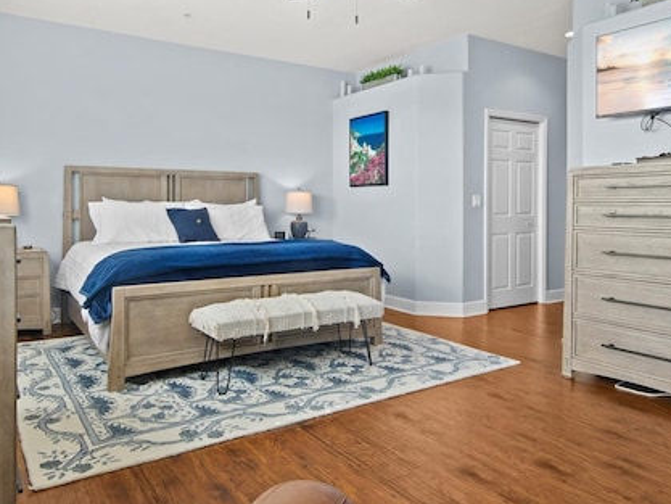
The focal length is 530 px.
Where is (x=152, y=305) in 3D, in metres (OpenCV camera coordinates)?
(-1.10, 0.31, 3.16)

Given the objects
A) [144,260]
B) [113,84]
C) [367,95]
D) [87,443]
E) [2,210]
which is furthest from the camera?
[367,95]

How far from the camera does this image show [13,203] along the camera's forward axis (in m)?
4.28

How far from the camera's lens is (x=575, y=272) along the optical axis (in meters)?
3.49

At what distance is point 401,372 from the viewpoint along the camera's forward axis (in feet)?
11.5

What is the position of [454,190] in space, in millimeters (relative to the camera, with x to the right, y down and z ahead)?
(1160, -607, 5264)

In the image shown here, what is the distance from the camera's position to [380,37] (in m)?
5.18

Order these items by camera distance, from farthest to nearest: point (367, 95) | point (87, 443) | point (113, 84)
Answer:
point (367, 95) → point (113, 84) → point (87, 443)

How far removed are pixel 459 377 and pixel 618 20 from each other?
8.74 ft

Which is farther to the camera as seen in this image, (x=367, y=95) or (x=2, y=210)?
(x=367, y=95)

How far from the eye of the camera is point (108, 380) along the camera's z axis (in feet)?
10.0

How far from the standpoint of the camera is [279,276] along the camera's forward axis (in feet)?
12.2

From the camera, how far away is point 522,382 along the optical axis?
340cm

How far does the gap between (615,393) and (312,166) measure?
414cm

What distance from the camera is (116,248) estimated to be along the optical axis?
413cm

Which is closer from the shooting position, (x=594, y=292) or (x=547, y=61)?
(x=594, y=292)

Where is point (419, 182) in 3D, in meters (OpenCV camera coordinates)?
(0.84, -0.71, 5.40)

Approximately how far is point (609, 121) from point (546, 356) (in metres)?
1.74

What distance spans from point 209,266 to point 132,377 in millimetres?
830

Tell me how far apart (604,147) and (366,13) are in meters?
2.19

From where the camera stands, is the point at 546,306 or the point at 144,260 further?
the point at 546,306

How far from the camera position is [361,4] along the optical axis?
14.0 feet

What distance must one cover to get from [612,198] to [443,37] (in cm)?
275
